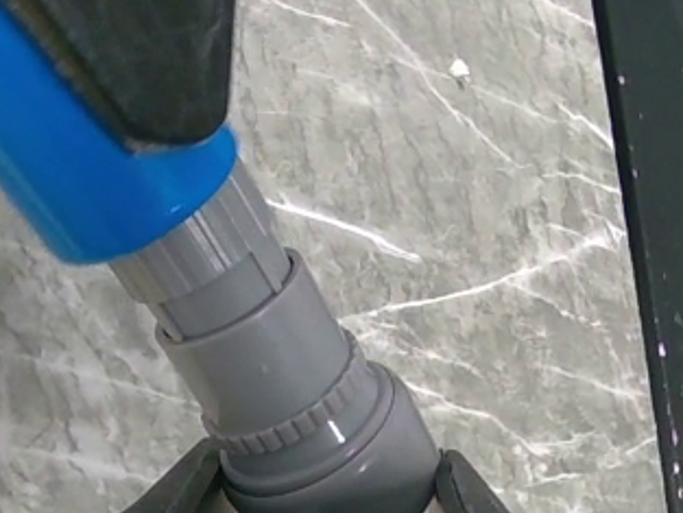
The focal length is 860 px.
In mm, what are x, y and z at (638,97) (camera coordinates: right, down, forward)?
(133, -71, 388)

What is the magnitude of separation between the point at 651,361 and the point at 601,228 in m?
0.062

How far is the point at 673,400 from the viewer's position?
0.367 metres

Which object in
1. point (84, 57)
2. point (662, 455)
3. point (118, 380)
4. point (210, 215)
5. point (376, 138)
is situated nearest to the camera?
point (84, 57)

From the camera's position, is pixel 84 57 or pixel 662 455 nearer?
pixel 84 57

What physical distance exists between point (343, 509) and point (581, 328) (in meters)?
0.259

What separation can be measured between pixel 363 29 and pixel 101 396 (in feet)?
0.563

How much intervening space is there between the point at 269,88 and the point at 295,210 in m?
0.046

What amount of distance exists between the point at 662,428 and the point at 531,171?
12.6 centimetres

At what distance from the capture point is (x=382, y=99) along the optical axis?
34.2 centimetres

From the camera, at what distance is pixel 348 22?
343 mm

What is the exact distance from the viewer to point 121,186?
0.097m

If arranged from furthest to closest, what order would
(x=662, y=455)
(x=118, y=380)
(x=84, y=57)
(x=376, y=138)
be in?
(x=662, y=455) → (x=376, y=138) → (x=118, y=380) → (x=84, y=57)

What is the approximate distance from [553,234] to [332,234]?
99 mm

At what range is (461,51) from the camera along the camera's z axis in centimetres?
35.9

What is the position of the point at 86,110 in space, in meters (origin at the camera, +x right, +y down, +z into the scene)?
(-0.027, -0.015, 0.093)

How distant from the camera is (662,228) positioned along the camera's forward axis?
0.380 m

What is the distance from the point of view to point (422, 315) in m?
0.331

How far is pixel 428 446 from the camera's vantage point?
0.129 m

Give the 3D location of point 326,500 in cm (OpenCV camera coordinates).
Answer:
(-0.2, 3.4, 11.8)

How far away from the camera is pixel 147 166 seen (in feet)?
0.318

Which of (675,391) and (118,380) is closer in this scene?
(118,380)

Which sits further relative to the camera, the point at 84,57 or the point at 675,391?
the point at 675,391
